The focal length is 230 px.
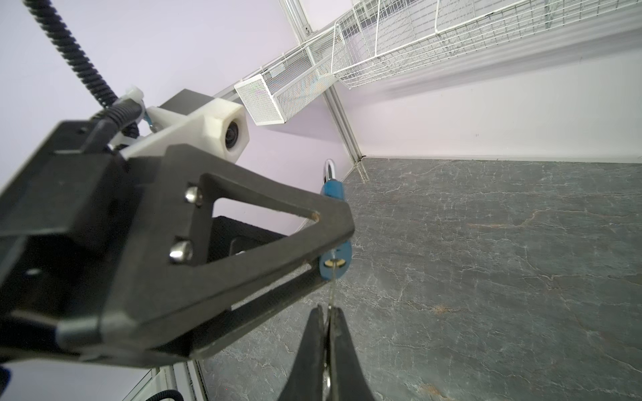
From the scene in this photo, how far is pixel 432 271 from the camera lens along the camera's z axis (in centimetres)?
39.6

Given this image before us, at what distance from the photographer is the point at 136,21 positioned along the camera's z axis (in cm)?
44.3

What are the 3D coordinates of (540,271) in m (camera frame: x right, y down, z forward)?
(0.311, 0.106, 0.325)

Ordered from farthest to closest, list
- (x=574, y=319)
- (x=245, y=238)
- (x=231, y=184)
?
(x=574, y=319) → (x=245, y=238) → (x=231, y=184)

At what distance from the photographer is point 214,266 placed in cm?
7.2

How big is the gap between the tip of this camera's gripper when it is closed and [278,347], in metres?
0.413

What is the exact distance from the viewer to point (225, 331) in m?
0.105

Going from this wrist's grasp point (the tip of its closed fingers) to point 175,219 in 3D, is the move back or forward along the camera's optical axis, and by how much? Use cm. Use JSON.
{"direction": "back", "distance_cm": 2.0}

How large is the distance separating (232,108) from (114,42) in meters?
0.487

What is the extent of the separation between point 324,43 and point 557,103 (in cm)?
53.8

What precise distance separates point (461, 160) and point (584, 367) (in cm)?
41.7

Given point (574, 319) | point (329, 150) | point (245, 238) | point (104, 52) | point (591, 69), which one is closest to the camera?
point (245, 238)

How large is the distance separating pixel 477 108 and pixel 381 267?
0.402 meters

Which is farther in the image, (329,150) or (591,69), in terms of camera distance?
(329,150)

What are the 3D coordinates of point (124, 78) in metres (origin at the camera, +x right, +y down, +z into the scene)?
(-0.393, -0.211, 0.443)

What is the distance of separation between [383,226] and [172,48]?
1.950ft

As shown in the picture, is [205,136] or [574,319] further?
[574,319]

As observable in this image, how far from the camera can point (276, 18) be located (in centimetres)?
62.3

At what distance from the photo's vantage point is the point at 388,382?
0.312m

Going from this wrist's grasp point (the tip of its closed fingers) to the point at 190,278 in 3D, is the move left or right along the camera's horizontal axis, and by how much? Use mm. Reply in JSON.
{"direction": "left", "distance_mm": 39}

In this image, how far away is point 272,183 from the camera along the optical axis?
0.099 meters

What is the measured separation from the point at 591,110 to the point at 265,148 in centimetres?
68.6

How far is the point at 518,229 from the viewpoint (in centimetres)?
38.2

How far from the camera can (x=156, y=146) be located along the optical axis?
0.116m

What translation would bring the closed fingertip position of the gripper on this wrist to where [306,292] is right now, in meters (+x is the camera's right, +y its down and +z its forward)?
(-0.009, 0.000, 0.028)

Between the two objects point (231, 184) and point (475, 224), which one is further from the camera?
point (475, 224)

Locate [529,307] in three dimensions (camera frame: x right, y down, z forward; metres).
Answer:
(0.273, 0.144, 0.300)
